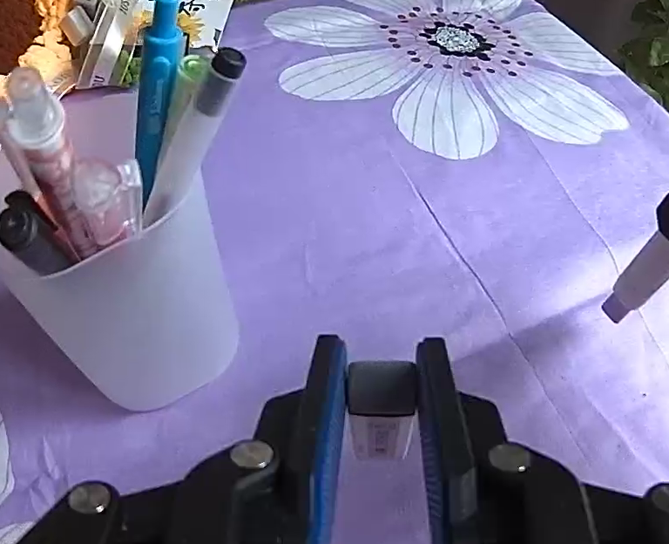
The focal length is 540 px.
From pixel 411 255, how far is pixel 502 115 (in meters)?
0.125

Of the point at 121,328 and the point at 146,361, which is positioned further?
the point at 146,361

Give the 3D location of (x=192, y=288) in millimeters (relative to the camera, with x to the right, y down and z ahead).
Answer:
(-45, 6, 165)

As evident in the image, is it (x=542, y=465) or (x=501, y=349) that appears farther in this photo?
(x=501, y=349)

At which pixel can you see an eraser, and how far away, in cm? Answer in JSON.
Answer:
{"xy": [381, 413], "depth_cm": 11.5}

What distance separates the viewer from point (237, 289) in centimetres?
23.3

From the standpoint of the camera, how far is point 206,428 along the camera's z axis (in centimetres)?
19.6

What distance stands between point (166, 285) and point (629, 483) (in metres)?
0.184

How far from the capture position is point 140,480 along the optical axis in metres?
0.183

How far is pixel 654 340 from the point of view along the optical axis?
0.213m

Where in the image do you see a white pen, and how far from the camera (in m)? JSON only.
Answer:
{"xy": [648, 275], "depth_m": 0.171}

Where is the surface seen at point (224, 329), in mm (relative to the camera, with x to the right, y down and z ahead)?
(-41, 22, 198)

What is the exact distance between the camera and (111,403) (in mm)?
200

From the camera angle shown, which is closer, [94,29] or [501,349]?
[501,349]

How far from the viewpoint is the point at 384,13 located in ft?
1.224

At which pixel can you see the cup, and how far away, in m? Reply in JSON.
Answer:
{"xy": [125, 278], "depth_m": 0.138}

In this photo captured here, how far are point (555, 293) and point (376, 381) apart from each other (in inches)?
5.69

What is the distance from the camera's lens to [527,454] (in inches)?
2.98

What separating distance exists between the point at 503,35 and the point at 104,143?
31.7cm

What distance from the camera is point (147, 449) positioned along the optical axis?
0.623ft
